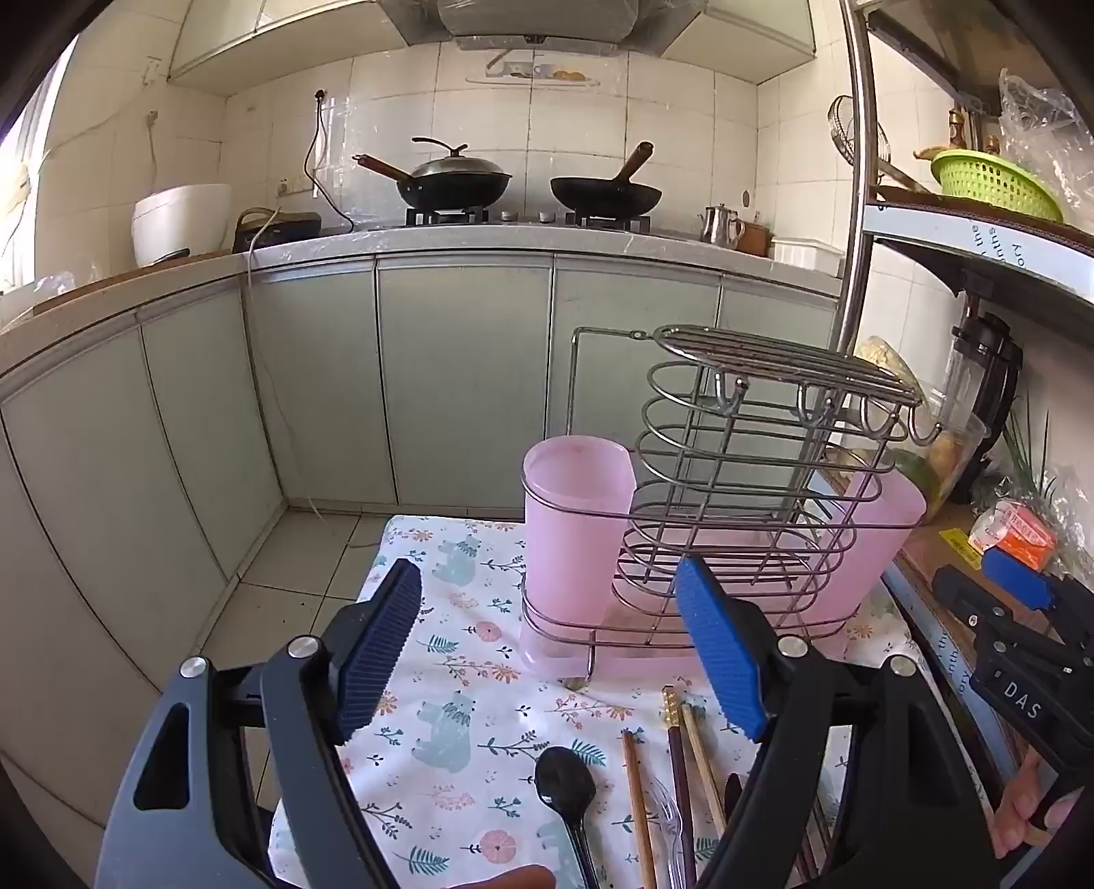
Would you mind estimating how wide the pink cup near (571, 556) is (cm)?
5.5 centimetres.
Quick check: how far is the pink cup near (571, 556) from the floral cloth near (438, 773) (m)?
0.166 metres.
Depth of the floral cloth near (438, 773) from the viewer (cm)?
20.0 centimetres.
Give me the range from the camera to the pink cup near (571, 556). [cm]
22.4 centimetres.
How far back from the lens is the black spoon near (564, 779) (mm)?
198 millimetres.
